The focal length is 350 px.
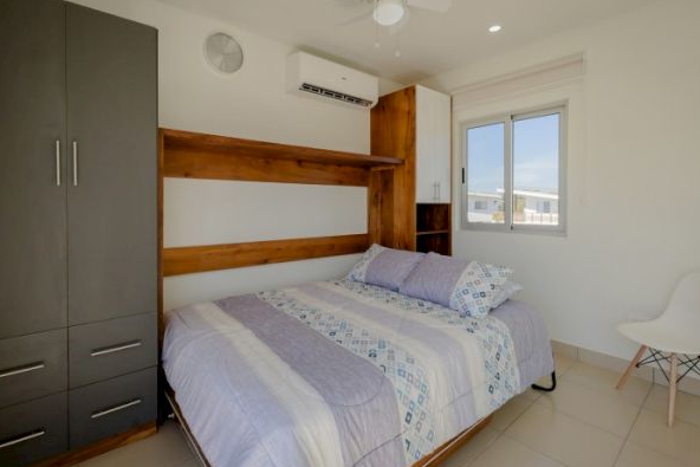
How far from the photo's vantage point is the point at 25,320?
5.08ft

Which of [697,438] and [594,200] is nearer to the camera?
[697,438]

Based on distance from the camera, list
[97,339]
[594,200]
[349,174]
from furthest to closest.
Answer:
[349,174] → [594,200] → [97,339]

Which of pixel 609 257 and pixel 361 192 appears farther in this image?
pixel 361 192

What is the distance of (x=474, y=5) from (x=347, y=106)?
137 centimetres

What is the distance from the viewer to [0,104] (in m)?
1.46

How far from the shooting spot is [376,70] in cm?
339

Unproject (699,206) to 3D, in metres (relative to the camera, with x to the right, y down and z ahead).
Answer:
(2.19, -0.17, 2.21)

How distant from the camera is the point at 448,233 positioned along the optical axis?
11.9 ft

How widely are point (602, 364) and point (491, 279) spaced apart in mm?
1367

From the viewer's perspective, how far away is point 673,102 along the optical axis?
2.29m

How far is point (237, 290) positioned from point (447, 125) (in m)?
2.50

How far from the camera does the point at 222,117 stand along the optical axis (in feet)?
8.46

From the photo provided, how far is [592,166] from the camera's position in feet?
8.69

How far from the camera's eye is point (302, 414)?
112 centimetres

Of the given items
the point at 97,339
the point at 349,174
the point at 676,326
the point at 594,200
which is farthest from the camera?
the point at 349,174

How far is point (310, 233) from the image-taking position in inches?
124

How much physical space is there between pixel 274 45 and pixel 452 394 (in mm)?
2755

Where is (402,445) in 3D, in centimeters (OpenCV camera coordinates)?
(20, 80, 132)

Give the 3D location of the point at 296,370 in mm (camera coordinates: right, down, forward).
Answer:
(-214, 545, 1396)

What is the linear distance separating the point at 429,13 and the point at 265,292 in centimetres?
224

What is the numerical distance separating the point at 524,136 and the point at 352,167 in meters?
1.56
